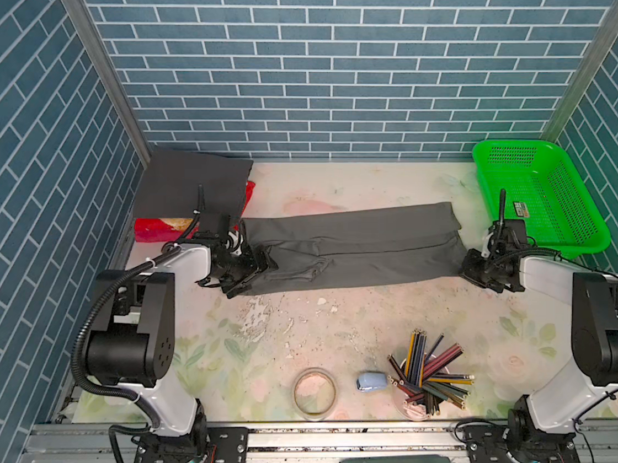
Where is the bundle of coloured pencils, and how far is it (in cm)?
(424, 378), 75.8 cm
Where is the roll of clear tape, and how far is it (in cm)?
(314, 389), 82.5 cm
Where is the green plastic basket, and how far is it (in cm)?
(542, 190), 116.4 cm
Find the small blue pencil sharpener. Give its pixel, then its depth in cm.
(365, 382), 79.6 cm
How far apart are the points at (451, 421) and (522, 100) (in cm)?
82.7
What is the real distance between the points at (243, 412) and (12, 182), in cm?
60.4
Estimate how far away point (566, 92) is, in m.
1.087
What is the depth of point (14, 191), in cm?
72.9
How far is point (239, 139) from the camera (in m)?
1.211
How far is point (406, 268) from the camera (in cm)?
98.8
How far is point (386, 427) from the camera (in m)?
0.789
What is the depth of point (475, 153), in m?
1.134
